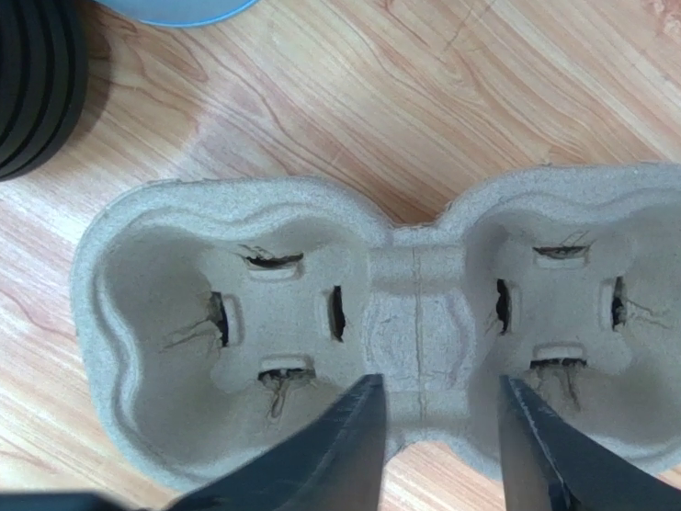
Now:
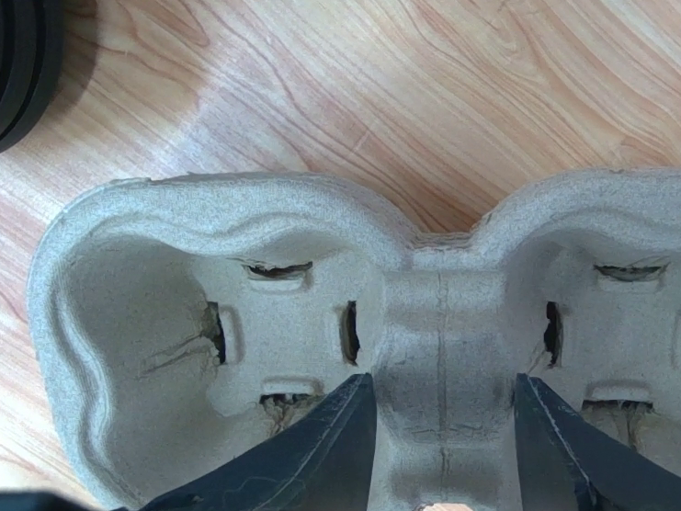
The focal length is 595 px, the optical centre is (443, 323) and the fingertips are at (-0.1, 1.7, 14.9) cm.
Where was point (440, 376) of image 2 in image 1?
[417, 331]
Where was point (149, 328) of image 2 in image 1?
[167, 310]
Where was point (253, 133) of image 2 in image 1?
[245, 152]
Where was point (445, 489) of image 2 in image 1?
[424, 429]
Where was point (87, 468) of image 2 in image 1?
[118, 429]
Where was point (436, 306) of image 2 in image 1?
[412, 277]
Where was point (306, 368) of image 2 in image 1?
[298, 346]
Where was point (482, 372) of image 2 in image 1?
[451, 326]
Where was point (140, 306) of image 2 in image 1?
[159, 292]
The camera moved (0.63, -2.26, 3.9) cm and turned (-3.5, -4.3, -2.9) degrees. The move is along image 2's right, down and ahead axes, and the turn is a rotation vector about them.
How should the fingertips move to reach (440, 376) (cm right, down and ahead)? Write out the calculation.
In image 1: (417, 331)
Lens distortion: small
Without the rotation = (417, 331) rotated by (3.5, 4.3, 2.9) degrees = (462, 294)
Shift in y = 294 - 376 = -82 px
Pixels from centre = 294 - 323 = -29 px
Depth = (focal length * move down - pixels from centre * move ahead) / shift = (595 * (-2.26) - (-29) * 3.9) / (-82) = (-1344.7 - (-113.1)) / (-82) = -1231.6 / (-82) = 15.0 cm
Right of the camera = (x - centre x) * depth / focal length = (440 - 443) * 15.0 / 595 = -0.1 cm
Down from the camera = (y - centre y) * depth / focal length = (376 - 323) * 15.0 / 595 = 1.3 cm
From the fingertips = (right, down, depth) - fingertips = (-0.1, 1.3, 15.0) - (-0.1, 1.7, 14.9) = (0.0, -0.4, 0.1) cm
Is that point where the fingertips would close? yes
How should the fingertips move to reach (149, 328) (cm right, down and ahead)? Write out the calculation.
In image 1: (167, 310)
Lens distortion: small
Without the rotation = (167, 310) rotated by (3.5, 4.3, 2.9) degrees = (220, 262)
Shift in x = 220 - 149 = 71 px
Pixels from centre = 220 - 443 = -223 px
Depth = (focal length * move right - pixels from centre * move ahead) / shift = (595 * 0.63 - (-223) * 3.9) / 71 = (374.85 - (-869.7)) / 71 = 1244.55 / 71 = 17.5 cm
Right of the camera = (x - centre x) * depth / focal length = (149 - 443) * 17.5 / 595 = -8.6 cm
Down from the camera = (y - centre y) * depth / focal length = (328 - 323) * 17.5 / 595 = 0.1 cm
From the fingertips = (right, down, depth) - fingertips = (-8.6, 0.1, 17.5) - (-0.1, 1.7, 14.9) = (-8.5, -1.6, 2.6) cm
Is that point where the fingertips would close? no
